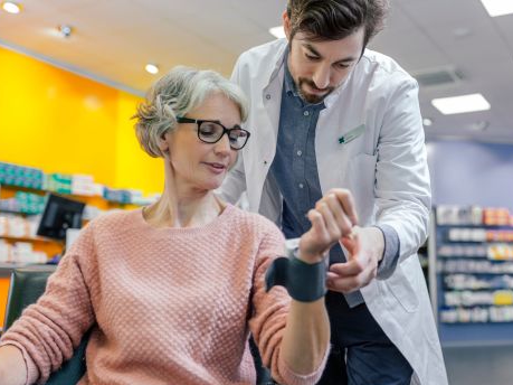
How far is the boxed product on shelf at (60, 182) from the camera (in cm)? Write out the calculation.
Edges: (44, 183), (72, 183)
Real size ≈ 32.7 cm
Size in the image = 72 − 44 = 28 px
Focal length ≈ 640 px
Depth = focal length × real size ÷ size in the image = 640 × 32.7 ÷ 28 = 747.4 cm
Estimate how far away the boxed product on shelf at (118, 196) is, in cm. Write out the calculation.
Edges: (102, 194), (131, 197)
Real size ≈ 37.9 cm
Size in the image = √((131 − 102)² + (197 − 194)²) = 29 px
Depth = focal length × real size ÷ size in the image = 640 × 37.9 ÷ 29 = 836.4 cm
